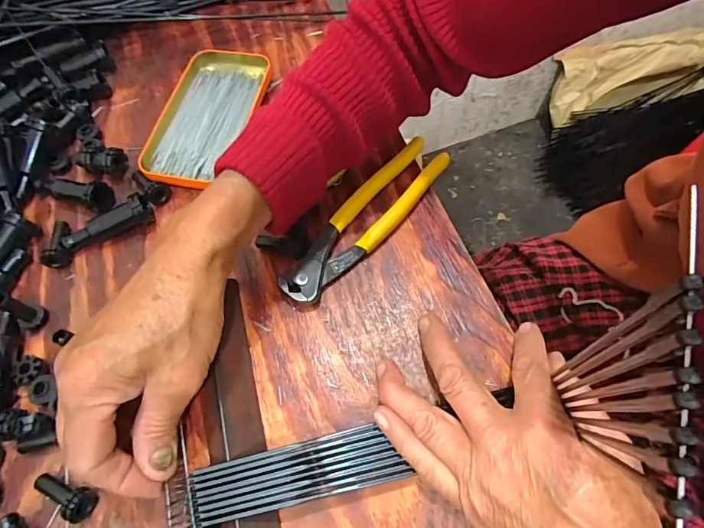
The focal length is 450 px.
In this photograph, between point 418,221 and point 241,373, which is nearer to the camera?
point 241,373

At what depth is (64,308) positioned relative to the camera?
12.96 inches

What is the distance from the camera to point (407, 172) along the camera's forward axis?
14.14 inches

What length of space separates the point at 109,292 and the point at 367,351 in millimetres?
197

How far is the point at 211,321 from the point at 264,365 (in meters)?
0.072

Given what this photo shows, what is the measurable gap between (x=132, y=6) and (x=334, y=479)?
475 millimetres

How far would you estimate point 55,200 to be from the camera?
1.226 feet

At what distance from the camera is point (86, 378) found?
211 millimetres

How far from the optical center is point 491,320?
303mm

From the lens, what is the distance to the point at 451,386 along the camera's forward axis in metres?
0.251

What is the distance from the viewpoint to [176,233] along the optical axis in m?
0.239

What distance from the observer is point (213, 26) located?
0.457 m

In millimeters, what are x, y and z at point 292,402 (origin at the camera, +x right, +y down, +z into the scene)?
(-38, 88, 286)

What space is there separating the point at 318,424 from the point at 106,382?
0.404ft

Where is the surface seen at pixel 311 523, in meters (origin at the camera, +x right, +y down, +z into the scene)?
(-0.023, 0.147, 0.255)

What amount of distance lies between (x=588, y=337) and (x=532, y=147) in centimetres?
100.4

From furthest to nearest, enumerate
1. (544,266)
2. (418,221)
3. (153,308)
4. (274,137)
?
(544,266) > (418,221) > (274,137) > (153,308)

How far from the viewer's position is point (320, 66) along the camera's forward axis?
0.270 meters

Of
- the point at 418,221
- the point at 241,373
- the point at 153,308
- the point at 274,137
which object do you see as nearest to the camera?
the point at 153,308

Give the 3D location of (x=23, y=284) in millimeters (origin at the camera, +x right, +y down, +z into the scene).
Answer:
(-246, 15, 337)

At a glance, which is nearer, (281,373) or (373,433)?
(373,433)

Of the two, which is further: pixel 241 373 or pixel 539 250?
pixel 539 250

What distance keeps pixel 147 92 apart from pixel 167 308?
11.46 inches
